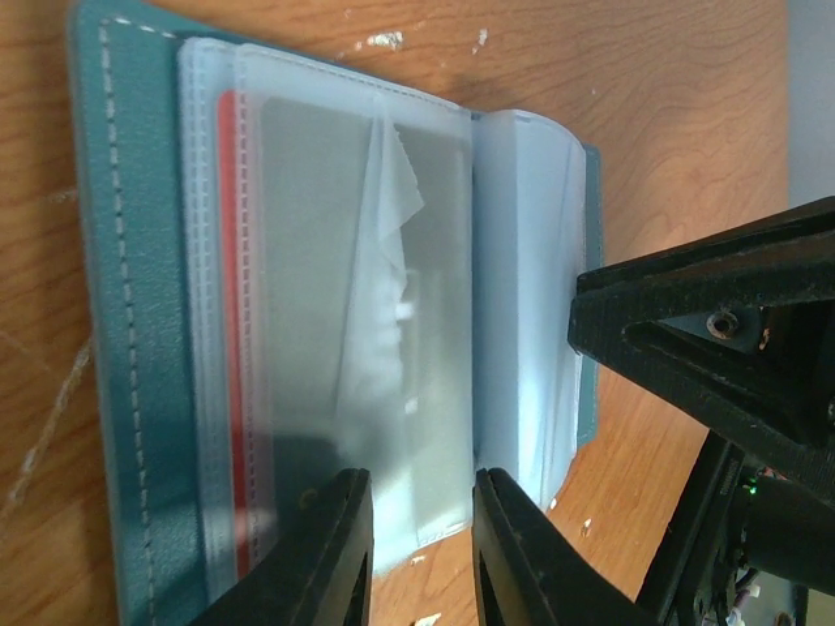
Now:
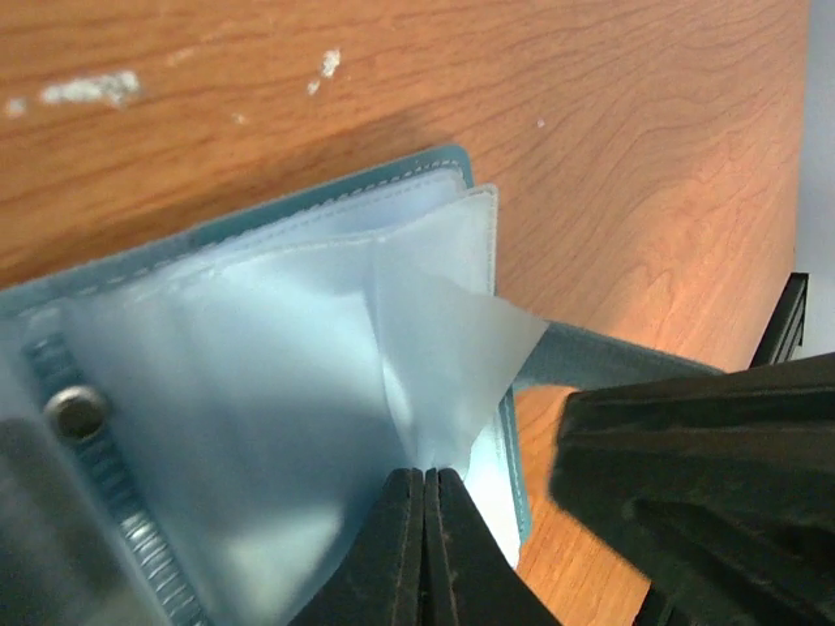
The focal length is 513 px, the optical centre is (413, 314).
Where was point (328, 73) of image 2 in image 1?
[481, 42]
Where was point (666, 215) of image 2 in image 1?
[679, 178]
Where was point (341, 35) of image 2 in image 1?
[487, 20]
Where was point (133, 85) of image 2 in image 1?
[400, 39]
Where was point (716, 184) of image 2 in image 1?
[717, 160]
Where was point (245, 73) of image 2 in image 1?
[445, 38]
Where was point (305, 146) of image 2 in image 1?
[470, 86]
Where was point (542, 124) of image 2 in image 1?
[594, 92]
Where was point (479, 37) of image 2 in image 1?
[557, 27]
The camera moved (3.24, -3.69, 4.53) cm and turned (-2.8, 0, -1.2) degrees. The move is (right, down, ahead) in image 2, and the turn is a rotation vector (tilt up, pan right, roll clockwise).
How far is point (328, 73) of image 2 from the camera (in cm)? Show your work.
In image 1: (481, 42)
Lens distortion: small
With the camera's turn undone = (481, 42) rotated by (2.8, 0, 1.2) degrees = (489, 11)
Disparity in x = 489 - 328 = 161 px
Pixels from centre = 489 - 413 = 76 px
Depth = (focal length × move right - pixels from centre × move ahead) / disparity = (513 × 3.24 - 76 × 4.53) / 161 = (1662.12 - 344.28) / 161 = 1317.84 / 161 = 8.2 cm
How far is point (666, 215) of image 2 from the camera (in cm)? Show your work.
In image 1: (679, 178)
Lens distortion: small
With the camera's turn undone = (679, 178) rotated by (2.8, 0, 1.2) degrees = (686, 157)
Disparity in y = 157 - 215 = -58 px
Pixels from centre = 157 - 314 = -157 px
Depth = (focal length × move down - pixels from centre × move ahead) / disparity = (513 × (-3.69) - (-157) × 4.53) / (-58) = (-1892.97 - (-711.21)) / (-58) = -1181.76 / (-58) = 20.4 cm
